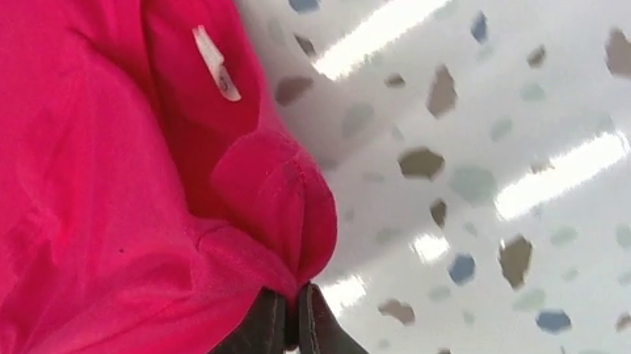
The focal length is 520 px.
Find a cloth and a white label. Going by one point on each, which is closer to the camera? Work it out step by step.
Cloth: at (84, 211), depth ~ 28.7 cm
White label: at (213, 58), depth ~ 25.7 cm
Compare the depths: 25.7 < 28.7
Closer to the camera: white label
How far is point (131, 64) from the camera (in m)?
0.267
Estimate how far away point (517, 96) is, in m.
0.232
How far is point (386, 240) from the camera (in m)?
0.268
